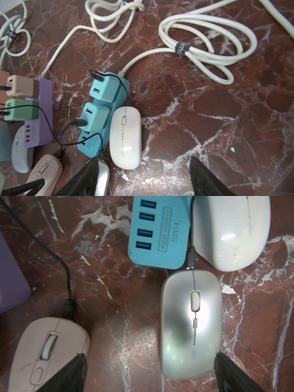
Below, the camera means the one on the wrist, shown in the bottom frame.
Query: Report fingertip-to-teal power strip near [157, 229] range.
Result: Around 3.7 inches, I'd say.
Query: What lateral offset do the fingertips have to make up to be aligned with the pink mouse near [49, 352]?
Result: Roughly 3.4 inches to the left.
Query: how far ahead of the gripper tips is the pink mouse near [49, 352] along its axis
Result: That'd be 0.7 inches.
